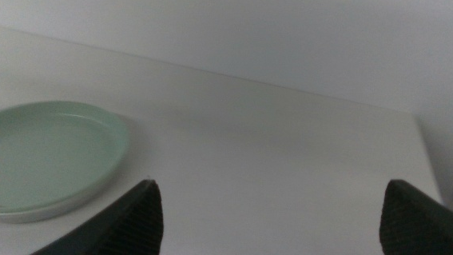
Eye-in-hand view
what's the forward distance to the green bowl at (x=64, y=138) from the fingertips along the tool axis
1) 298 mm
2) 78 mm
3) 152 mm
1)
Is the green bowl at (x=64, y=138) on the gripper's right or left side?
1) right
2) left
2)
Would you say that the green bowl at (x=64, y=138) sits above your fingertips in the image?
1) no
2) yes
2)
